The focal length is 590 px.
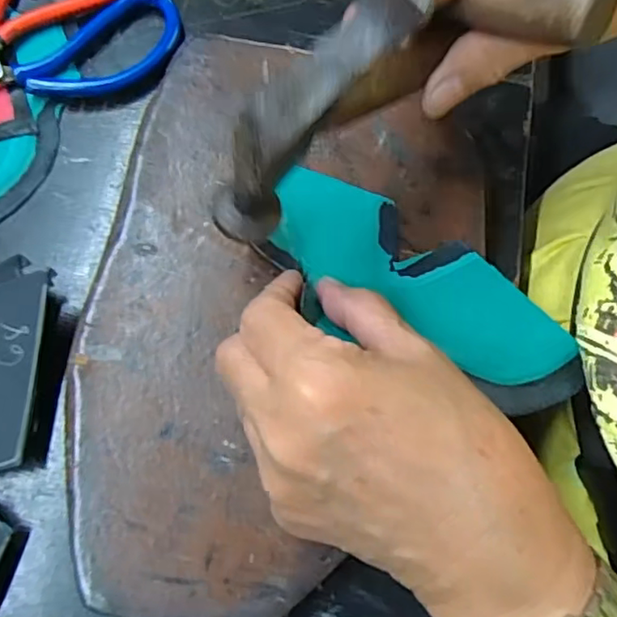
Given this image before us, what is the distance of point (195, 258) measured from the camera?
26.7 cm

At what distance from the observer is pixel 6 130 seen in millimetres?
294

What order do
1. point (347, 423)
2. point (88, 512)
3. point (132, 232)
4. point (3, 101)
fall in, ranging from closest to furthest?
point (347, 423), point (88, 512), point (132, 232), point (3, 101)

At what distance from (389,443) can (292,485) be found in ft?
0.114

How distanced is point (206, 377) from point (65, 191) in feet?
0.424

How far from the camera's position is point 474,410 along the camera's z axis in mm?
195

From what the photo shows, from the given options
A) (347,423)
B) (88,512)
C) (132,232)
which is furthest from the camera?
(132,232)

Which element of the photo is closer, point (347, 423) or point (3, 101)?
point (347, 423)

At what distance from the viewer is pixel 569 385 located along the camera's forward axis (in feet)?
0.869

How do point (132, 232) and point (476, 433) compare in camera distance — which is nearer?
point (476, 433)

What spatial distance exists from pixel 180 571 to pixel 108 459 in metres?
0.051

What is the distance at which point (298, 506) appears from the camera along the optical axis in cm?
19.9

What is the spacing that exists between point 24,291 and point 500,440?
7.76 inches

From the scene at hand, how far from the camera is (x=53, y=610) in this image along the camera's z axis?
0.239m

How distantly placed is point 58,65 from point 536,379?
0.947 feet

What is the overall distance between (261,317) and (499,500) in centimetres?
9.5

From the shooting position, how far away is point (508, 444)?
0.191 meters

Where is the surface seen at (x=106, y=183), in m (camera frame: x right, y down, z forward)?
(-0.106, -0.065, 0.297)

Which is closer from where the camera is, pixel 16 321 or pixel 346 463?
pixel 346 463

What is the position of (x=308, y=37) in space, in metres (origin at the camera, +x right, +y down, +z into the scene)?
(0.000, -0.159, 0.335)

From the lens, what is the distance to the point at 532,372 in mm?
262

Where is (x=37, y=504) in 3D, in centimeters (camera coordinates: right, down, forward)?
(-11.5, 8.3, 24.9)

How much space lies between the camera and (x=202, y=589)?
8.94 inches
